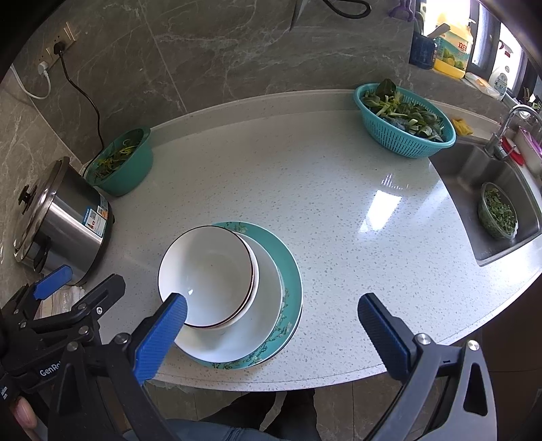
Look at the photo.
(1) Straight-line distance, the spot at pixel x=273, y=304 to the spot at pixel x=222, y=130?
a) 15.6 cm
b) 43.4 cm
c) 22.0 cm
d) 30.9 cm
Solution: b
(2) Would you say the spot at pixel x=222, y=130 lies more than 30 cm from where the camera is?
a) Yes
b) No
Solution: a
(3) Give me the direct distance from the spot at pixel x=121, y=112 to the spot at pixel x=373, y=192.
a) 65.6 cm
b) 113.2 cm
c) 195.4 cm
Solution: a
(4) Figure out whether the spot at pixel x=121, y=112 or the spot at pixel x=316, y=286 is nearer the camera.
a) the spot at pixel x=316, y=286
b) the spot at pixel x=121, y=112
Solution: a
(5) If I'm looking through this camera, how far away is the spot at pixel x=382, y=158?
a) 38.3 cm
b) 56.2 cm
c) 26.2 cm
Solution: a
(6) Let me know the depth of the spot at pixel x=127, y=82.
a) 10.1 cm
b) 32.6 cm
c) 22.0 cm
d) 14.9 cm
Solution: b
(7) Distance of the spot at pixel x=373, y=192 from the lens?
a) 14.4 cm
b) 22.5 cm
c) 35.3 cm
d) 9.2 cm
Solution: c
